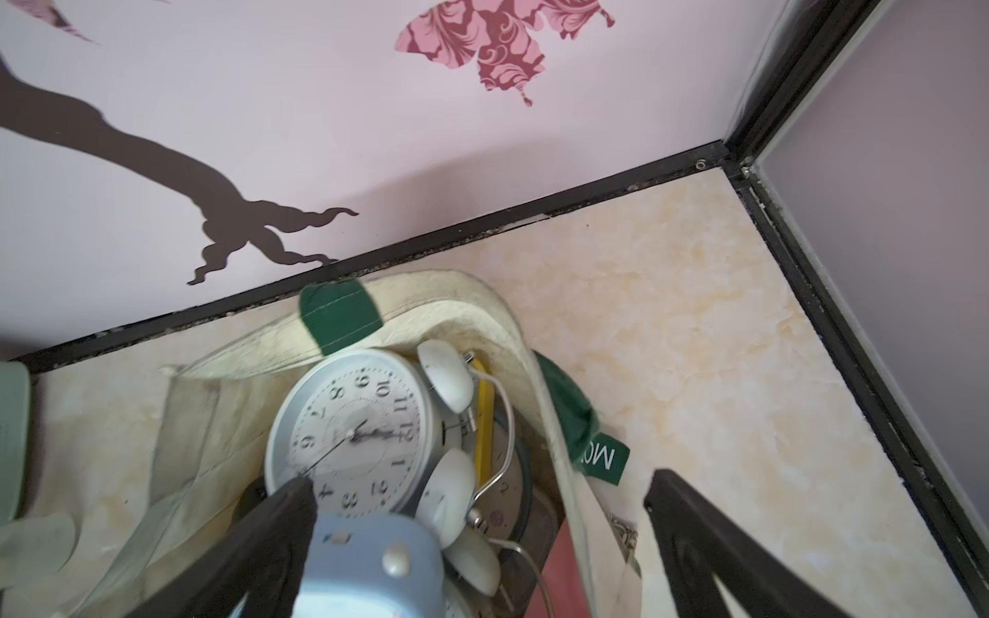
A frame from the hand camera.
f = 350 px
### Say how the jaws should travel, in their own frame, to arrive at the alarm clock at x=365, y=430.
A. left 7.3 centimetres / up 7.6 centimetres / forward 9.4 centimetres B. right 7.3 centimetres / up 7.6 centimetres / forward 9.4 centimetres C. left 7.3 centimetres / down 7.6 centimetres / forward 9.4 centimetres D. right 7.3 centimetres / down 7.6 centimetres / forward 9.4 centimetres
C

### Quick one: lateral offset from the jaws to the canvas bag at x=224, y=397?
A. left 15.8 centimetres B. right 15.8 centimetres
A

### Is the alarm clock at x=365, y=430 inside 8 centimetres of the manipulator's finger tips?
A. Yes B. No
B

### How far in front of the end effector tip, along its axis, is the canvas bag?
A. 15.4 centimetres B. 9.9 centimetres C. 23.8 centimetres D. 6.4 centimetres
B

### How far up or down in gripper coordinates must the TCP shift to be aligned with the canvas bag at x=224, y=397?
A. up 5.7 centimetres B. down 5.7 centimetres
B

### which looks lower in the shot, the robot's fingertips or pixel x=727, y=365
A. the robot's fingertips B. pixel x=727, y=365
A

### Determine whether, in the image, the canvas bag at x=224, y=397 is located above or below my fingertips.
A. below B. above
B

